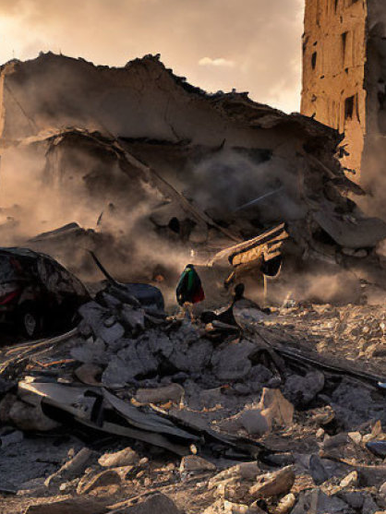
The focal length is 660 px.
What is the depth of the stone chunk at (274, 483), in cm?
434.8
